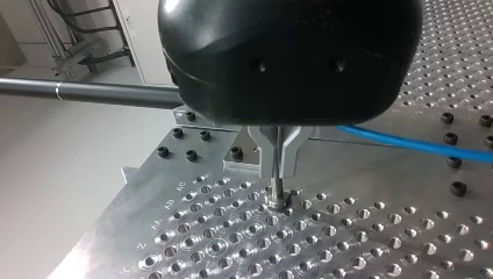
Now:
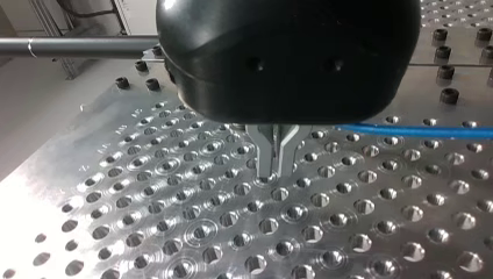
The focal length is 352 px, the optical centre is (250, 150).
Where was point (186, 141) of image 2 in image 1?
[230, 221]
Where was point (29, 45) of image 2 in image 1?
[57, 89]
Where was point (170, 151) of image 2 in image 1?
[217, 231]
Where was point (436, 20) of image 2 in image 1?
[443, 99]
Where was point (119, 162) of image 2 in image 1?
[172, 241]
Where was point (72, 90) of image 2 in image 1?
[75, 105]
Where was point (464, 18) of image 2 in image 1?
[467, 98]
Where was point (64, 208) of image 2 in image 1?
out of view
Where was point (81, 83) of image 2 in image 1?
hidden
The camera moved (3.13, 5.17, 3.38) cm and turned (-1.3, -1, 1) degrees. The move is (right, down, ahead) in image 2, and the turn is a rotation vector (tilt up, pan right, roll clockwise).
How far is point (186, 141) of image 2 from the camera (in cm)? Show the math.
In image 1: (230, 221)
Lens distortion: small
Corrected for the turn = (230, 221) rotated by (1.3, 1, -1) degrees = (237, 213)
Parallax in y = 213 − 141 = 72 px
Pixels from centre = 213 − 150 = 63 px
Depth = (focal length × move down − pixels from centre × move ahead) / parallax = (352 × 5.17 − 63 × 3.38) / 72 = (1819.84 − 212.94) / 72 = 1606.9 / 72 = 22.3 cm
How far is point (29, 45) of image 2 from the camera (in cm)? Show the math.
In image 1: (57, 89)
Lens distortion: small
Corrected for the turn = (57, 89) rotated by (1.3, 1, -1) degrees = (63, 85)
Parallax in y = 85 − 45 = 40 px
Pixels from centre = 85 − 150 = -65 px
Depth = (focal length × move down − pixels from centre × move ahead) / parallax = (352 × 5.17 − (-65) × 3.38) / 40 = (1819.84 − (-219.7)) / 40 = 2039.54 / 40 = 51.0 cm
